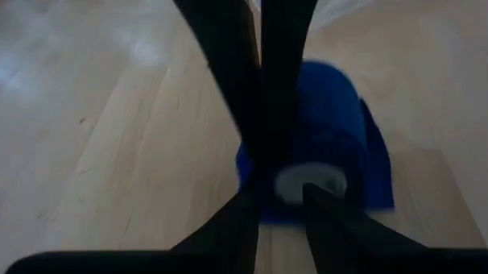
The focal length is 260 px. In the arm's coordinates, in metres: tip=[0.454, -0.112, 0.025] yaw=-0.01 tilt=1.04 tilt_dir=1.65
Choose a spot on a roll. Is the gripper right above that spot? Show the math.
Roll: at (335, 128)
Spot straight below the gripper: (280, 192)
Offset right in the picture ≈ 0.021 m
Offset up in the picture ≈ 0.006 m
Picture right, in the arm's axes = (cos(yaw), sin(yaw)) = (cos(-0.01), sin(-0.01)) = (1.000, -0.010)
Picture up, in the arm's axes = (-sin(yaw), cos(yaw)) = (0.010, 1.000)
Move = offset right × picture right + offset up × picture up = 0.021 × (1.000, -0.010) + 0.006 × (0.010, 1.000) = (0.021, 0.006) m
New position = tip + move = (0.454, -0.112) + (0.021, 0.006) = (0.475, -0.106) m
Length of the move = √(0.021² + 0.006²) = 0.022 m
Lined up (within 0.02 m)? 0.022 ≥ 0.02, so no
